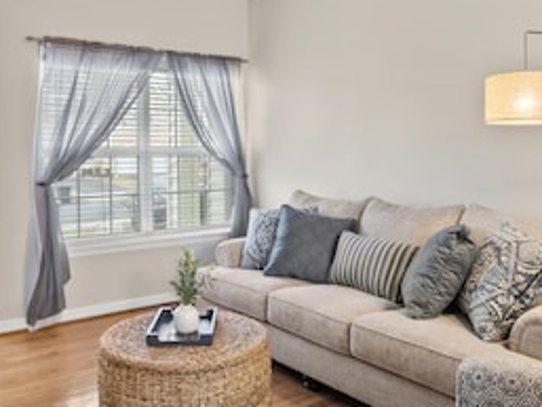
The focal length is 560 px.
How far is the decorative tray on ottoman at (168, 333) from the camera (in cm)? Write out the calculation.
Edges: (148, 326), (216, 326)
Actual size ~ 31.4 cm
Size in pixels = 216 - 148 = 68 px
Depth = focal length * actual size / size in pixels = 560 * 31.4 / 68 = 258.6 cm
